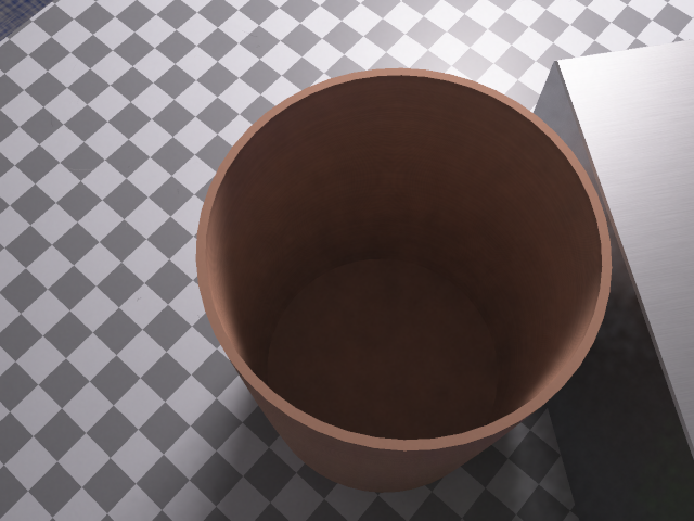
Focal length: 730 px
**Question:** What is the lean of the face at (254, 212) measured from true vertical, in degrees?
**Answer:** 0

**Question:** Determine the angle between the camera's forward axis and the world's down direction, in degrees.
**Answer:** 22

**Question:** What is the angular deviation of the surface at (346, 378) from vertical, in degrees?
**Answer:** 90

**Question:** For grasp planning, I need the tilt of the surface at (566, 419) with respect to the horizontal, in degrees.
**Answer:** 90

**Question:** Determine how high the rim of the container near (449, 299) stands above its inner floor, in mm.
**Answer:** 143

